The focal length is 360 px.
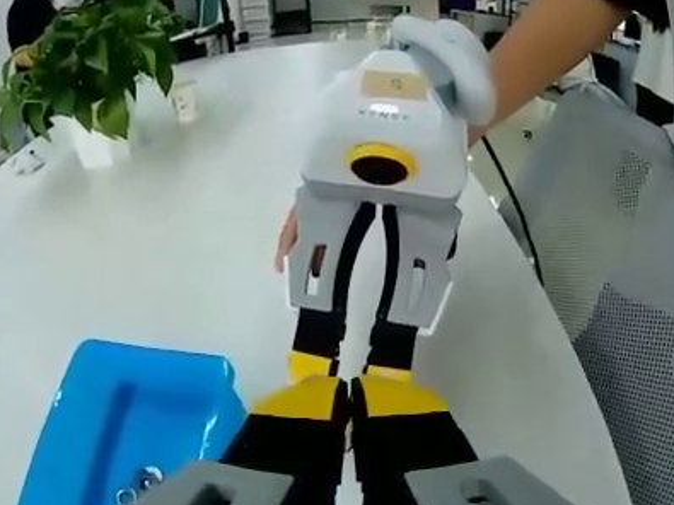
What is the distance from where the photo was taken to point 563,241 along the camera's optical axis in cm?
30.2

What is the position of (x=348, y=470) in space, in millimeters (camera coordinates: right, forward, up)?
(6, 189, -132)

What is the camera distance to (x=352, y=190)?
16.5 cm

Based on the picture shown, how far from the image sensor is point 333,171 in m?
0.15

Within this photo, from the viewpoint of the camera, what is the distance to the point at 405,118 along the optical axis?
4.74 inches

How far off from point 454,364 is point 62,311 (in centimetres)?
37.2

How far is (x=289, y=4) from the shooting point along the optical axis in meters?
5.07

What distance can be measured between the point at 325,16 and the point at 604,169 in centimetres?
630.9

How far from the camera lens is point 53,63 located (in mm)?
367

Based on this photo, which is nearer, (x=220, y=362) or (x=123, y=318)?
(x=220, y=362)

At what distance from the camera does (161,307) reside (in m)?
0.30

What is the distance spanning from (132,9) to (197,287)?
0.49m

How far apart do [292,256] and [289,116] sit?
0.54m

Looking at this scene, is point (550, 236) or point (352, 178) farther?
point (550, 236)

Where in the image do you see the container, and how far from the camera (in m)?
(92, 435), 0.187 m

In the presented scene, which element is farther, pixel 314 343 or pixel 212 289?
pixel 212 289

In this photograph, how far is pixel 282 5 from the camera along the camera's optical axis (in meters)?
5.10

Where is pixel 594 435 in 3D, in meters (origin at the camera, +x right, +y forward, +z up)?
(0.170, 0.174, -0.130)
